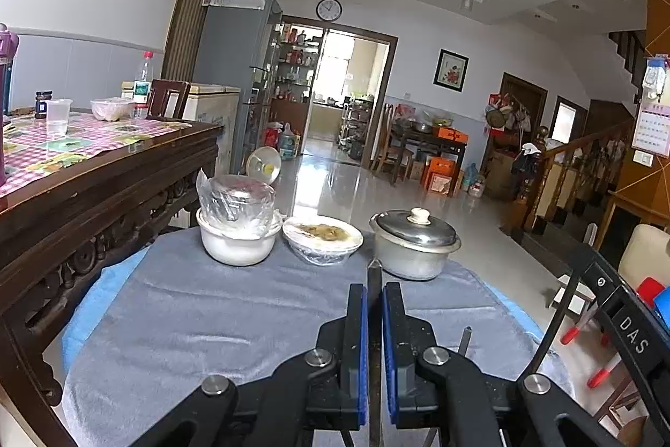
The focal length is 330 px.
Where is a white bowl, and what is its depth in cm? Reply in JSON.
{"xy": [236, 247], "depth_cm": 58.3}
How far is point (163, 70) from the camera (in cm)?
206.6
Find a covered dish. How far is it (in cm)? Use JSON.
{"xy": [322, 242], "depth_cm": 75.7}
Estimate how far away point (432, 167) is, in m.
4.43
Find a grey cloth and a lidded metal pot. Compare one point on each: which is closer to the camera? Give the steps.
Grey cloth: at (199, 323), depth ≈ 42.8 cm
Lidded metal pot: at (415, 247), depth ≈ 68.2 cm
Comparison: 42.8 < 68.2
Closer: grey cloth
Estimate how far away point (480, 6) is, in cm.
381.1
